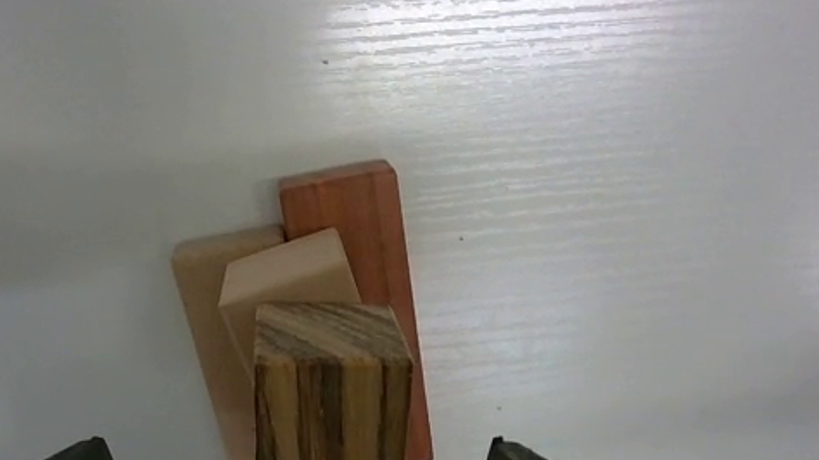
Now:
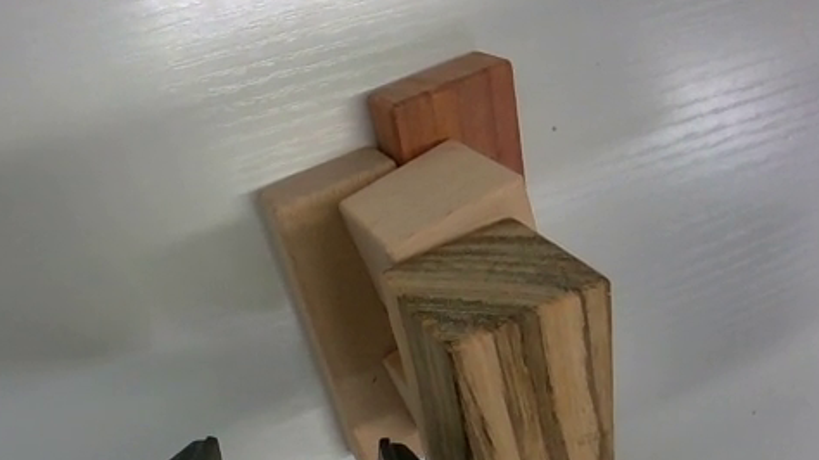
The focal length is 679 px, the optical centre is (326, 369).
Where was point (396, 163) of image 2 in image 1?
[284, 239]
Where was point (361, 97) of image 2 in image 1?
[275, 181]
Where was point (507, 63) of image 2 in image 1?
[392, 172]
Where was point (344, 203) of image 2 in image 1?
[231, 264]
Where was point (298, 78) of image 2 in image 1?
[217, 157]
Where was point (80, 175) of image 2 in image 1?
[29, 203]
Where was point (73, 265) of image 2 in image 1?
[15, 273]
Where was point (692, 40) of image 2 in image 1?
[606, 183]
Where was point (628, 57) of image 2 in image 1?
[537, 188]
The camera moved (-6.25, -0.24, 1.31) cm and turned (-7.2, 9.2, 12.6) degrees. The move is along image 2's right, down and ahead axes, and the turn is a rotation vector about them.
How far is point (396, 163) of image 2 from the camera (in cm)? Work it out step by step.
In image 1: (284, 239)
Lens distortion: small
Without the rotation = (284, 239) rotated by (7.2, -9.2, -12.6) degrees = (131, 169)
Shift in x = 131 - 396 = -265 px
Pixels from centre = 131 - 326 = -195 px
Depth = (focal length * move right - pixels from centre * move ahead) / shift = (679 * (-6.25) - (-195) * 1.31) / (-265) = (-4243.75 - (-255.45)) / (-265) = -3988.3 / (-265) = 15.1 cm
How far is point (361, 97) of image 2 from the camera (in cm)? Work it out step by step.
In image 1: (275, 181)
Lens distortion: small
Without the rotation = (275, 181) rotated by (7.2, -9.2, -12.6) degrees = (106, 108)
Shift in x = 106 - 361 = -255 px
Pixels from centre = 106 - 326 = -220 px
Depth = (focal length * move right - pixels from centre * move ahead) / shift = (679 * (-6.25) - (-220) * 1.31) / (-255) = (-4243.75 - (-288.2)) / (-255) = -3955.55 / (-255) = 15.5 cm
